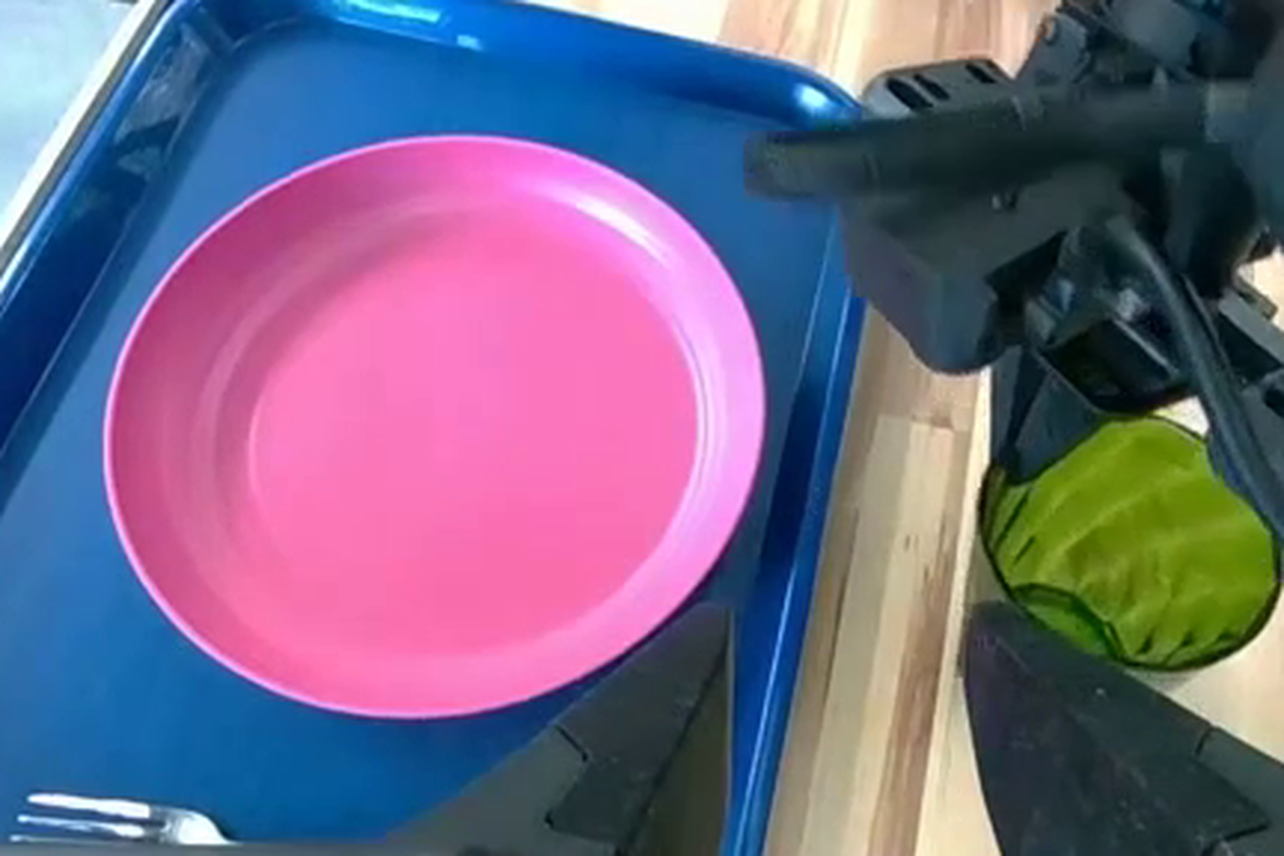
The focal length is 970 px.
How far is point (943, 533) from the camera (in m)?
0.42
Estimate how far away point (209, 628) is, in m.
0.34
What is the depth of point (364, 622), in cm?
36.1
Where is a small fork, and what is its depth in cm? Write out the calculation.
Pixel: (114, 815)
Opposite edges: (19, 816), (215, 823)
Size in pixels = sqrt((215 - 19)^2 + (823 - 816)^2) = 196 px
True size: about 6.8 cm
Depth = focal length * true size / size in pixels = 970 * 6.8 / 196 = 33.7 cm
